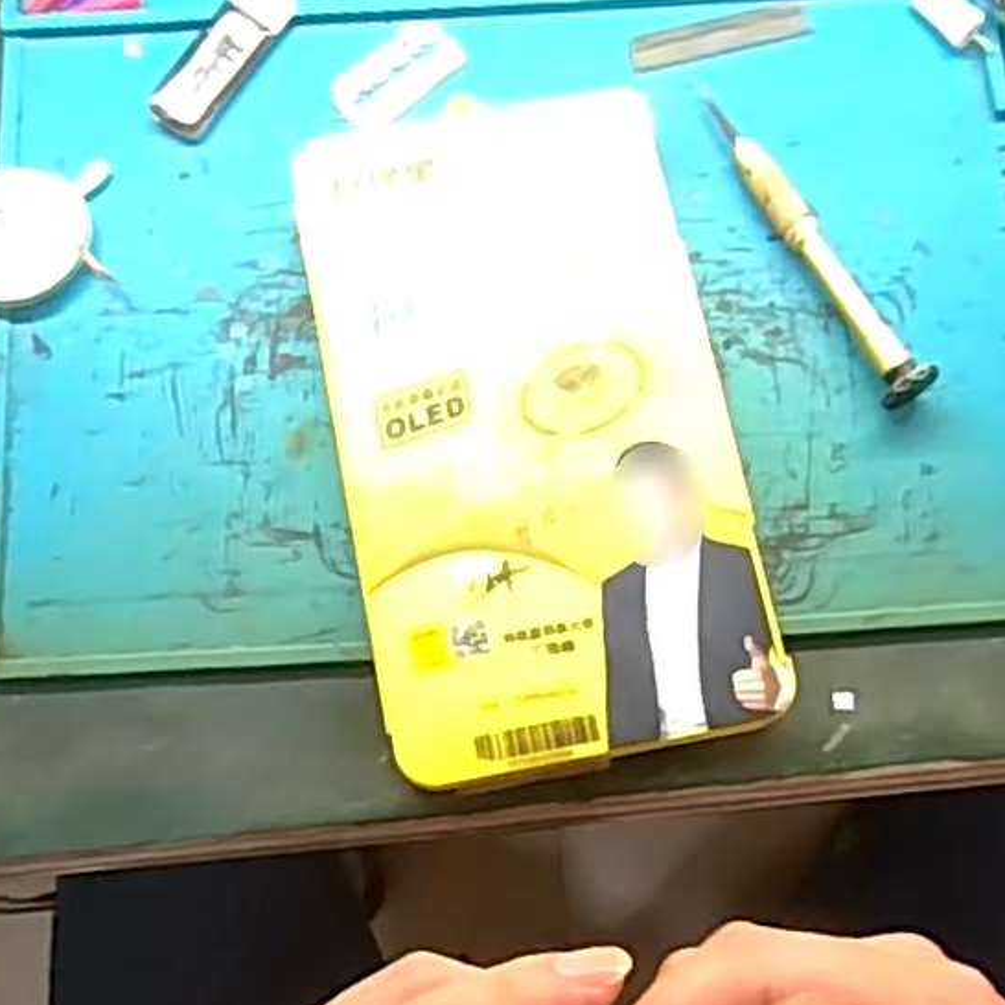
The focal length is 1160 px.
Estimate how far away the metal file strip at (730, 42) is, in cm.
37.3
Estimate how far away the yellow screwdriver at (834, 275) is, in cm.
34.7
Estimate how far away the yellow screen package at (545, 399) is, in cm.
33.0
